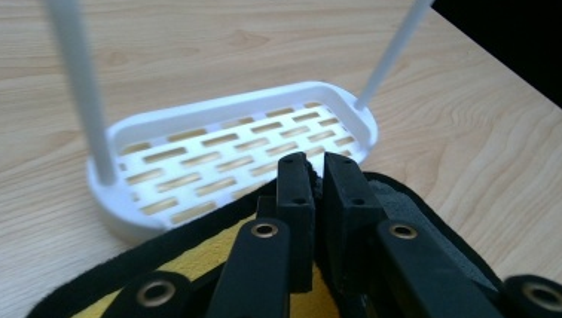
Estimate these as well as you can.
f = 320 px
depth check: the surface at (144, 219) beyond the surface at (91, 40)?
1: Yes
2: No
2: No
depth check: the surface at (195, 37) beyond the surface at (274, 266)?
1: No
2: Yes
2: Yes
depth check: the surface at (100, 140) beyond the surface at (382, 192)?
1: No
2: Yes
1: No
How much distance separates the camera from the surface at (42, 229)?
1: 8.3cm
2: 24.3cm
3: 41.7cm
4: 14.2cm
4: 14.2cm
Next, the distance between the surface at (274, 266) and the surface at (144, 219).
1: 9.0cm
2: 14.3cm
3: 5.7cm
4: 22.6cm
1: 9.0cm
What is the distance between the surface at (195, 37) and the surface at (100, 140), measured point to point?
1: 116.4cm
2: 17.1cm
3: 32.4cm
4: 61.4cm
2: 17.1cm
